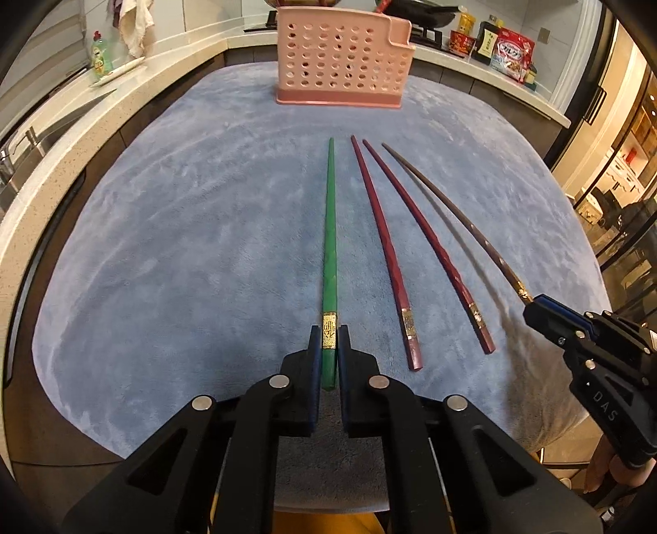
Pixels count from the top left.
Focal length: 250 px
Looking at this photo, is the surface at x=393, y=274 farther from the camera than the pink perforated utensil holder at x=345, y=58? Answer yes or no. no
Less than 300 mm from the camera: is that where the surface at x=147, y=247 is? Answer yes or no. yes
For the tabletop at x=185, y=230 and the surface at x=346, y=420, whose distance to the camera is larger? tabletop at x=185, y=230
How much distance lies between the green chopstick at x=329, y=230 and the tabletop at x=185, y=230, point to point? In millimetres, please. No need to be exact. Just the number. 112
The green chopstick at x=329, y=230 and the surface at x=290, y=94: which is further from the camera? surface at x=290, y=94
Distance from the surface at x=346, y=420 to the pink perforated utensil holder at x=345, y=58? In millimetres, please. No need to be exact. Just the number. 351
